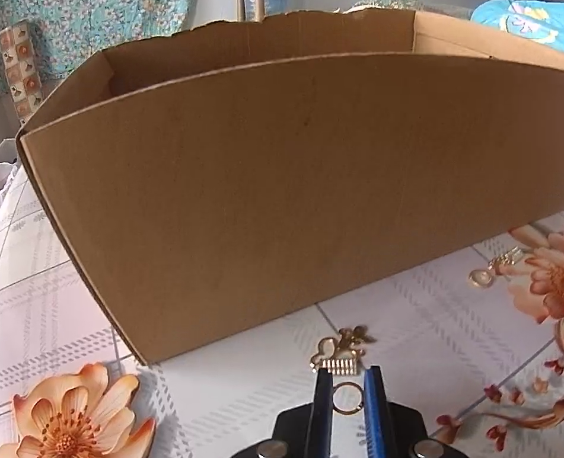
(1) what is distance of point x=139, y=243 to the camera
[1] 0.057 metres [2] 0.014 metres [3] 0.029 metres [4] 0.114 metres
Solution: 4
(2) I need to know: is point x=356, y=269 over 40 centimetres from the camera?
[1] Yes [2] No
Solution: 2
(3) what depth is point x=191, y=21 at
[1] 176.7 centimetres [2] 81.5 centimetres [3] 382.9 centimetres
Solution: 1
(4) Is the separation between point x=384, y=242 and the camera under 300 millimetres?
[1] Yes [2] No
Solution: 1
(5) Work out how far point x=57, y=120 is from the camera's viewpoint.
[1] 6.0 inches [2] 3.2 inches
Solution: 2
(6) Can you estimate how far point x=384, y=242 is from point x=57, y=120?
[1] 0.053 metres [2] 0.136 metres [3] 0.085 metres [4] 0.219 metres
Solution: 2
